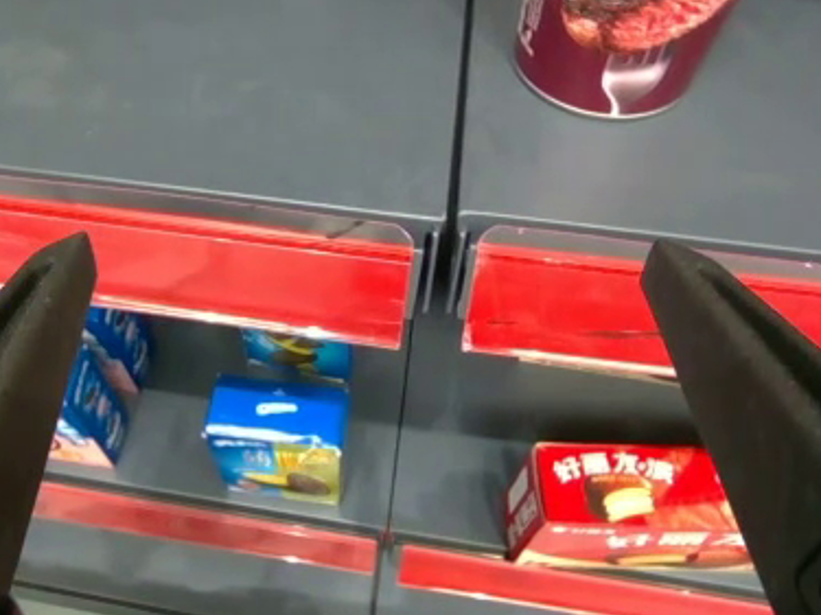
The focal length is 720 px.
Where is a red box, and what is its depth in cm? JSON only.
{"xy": [633, 504], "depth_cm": 49.4}
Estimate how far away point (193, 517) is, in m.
0.625
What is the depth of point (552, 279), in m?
0.236
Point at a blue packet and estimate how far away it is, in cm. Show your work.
Location: (276, 436)
Opposite edges: (204, 432), (343, 445)
Size in the image = √((343 - 204)² + (445 - 432)²) = 140 px
Real size ≈ 10.1 cm
Depth = focal length · real size / size in the image = 720 · 10.1 / 140 = 51.9 cm
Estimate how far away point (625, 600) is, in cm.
58.6
